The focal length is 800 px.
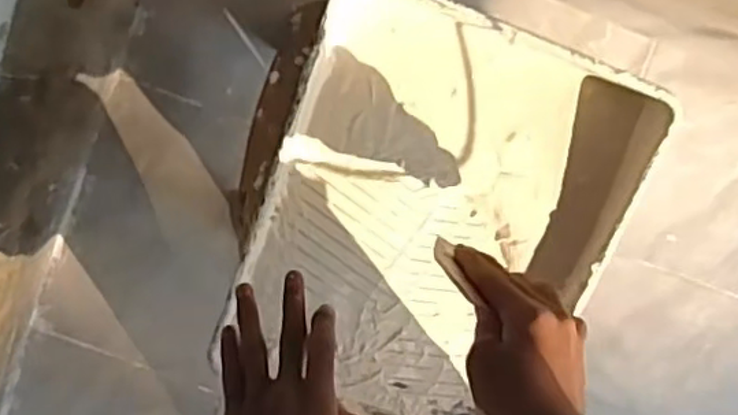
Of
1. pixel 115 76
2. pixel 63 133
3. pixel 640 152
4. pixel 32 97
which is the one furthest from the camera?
pixel 115 76

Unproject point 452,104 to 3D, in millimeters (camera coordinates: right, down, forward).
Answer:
(67, -84, 664)

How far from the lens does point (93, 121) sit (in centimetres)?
108.9

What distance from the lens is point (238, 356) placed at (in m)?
0.54

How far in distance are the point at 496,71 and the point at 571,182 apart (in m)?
0.11

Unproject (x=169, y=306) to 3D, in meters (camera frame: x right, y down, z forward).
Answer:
(-0.300, 0.148, 1.164)

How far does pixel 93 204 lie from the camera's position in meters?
1.14

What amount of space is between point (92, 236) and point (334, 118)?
624mm

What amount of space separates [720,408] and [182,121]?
88.2 centimetres

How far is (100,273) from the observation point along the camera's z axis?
115.5 cm

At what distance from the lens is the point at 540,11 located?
108.9 centimetres

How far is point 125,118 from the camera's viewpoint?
111.3 cm

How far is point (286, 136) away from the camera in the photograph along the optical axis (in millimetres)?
628

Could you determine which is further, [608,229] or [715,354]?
[715,354]

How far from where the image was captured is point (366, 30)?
0.65 metres

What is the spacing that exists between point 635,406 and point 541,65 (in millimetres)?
720

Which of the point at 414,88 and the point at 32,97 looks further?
the point at 32,97

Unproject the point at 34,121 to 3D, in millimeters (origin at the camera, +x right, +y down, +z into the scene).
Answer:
(-379, -98, 871)

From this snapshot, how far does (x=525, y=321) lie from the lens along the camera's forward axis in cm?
52.4

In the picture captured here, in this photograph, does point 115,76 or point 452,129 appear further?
point 115,76

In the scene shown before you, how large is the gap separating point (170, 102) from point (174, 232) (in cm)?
19.2

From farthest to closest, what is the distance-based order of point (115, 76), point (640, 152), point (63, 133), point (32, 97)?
point (115, 76)
point (63, 133)
point (32, 97)
point (640, 152)

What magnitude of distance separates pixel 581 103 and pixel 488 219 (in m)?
0.12
